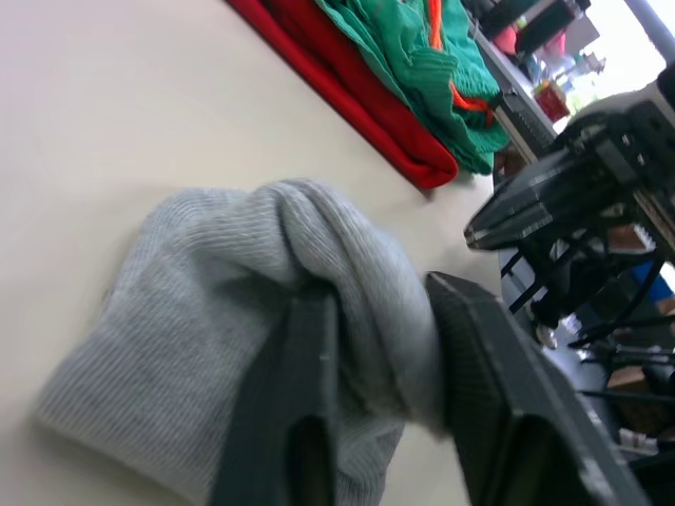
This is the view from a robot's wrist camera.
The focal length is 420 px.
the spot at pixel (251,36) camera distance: 0.22 m.
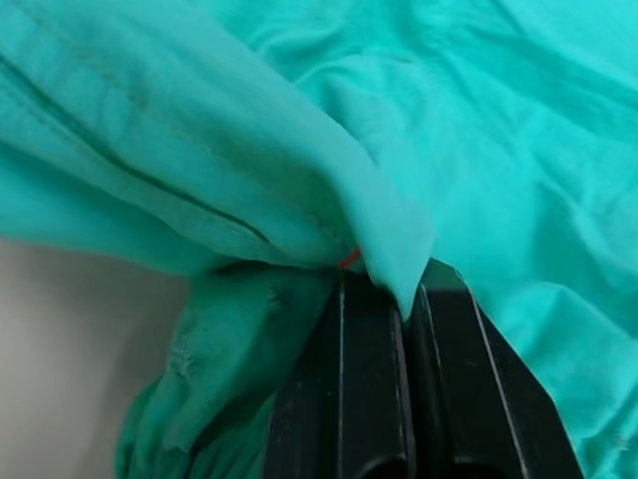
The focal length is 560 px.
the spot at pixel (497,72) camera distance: 0.20 m.
